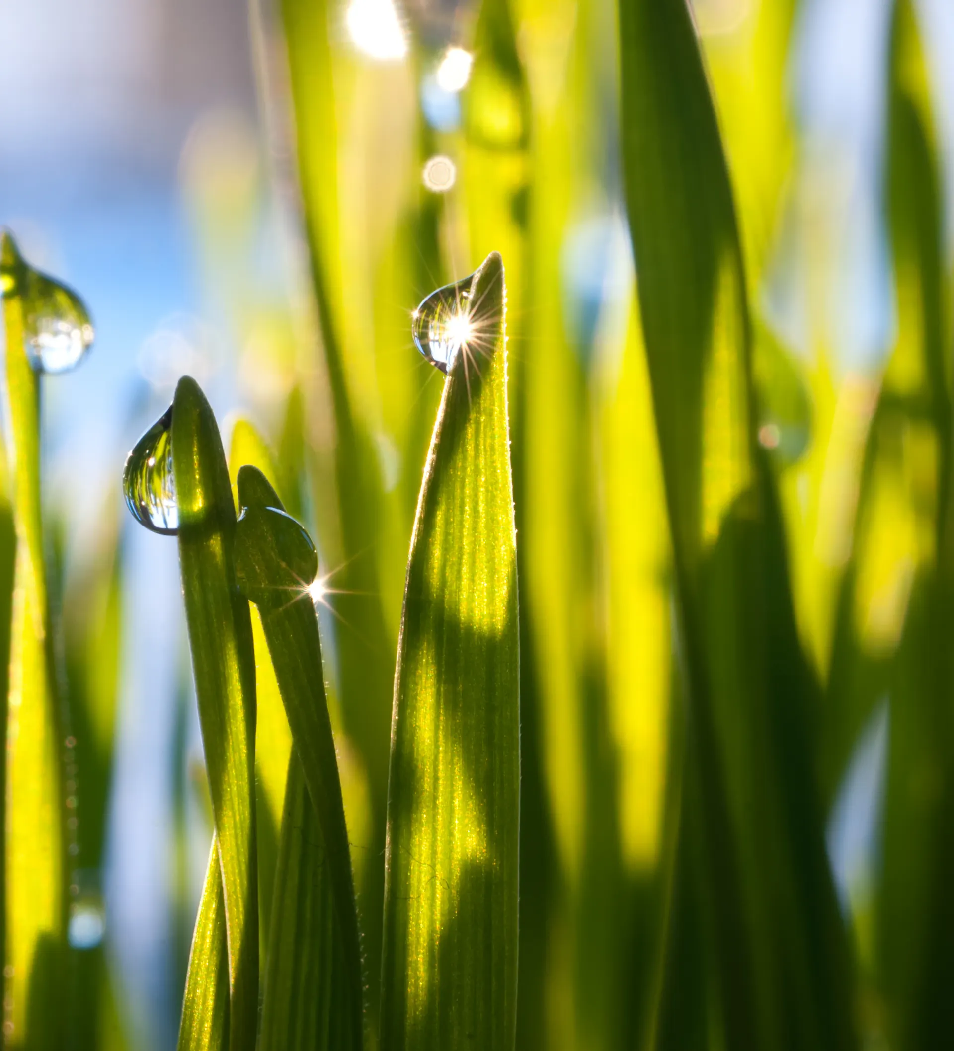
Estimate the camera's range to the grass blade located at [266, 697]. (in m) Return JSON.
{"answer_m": 0.038}

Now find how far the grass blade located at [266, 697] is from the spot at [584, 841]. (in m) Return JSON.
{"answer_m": 0.013}

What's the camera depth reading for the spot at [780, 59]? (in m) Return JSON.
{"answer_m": 0.049}

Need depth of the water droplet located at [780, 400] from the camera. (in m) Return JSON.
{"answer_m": 0.050}

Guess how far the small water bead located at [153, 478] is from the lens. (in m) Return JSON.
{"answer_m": 0.034}

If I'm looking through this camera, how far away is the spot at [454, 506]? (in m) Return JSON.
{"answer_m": 0.032}

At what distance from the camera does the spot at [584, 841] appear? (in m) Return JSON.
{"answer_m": 0.046}

